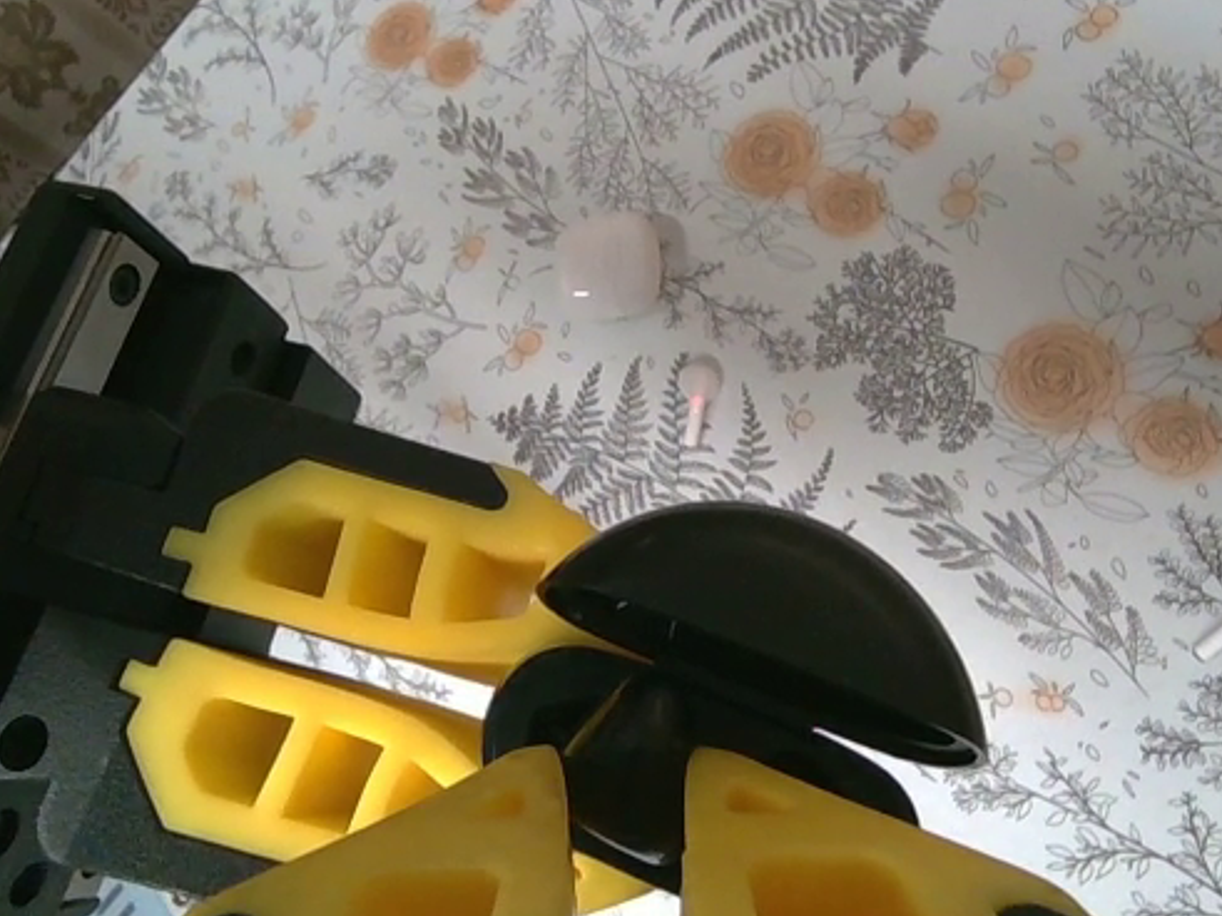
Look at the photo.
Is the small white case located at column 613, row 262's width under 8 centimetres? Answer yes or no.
Yes

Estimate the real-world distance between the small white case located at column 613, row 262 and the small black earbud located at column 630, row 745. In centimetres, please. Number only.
32.4

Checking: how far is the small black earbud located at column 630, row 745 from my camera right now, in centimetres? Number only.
8.9

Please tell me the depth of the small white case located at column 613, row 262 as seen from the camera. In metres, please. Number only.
0.398

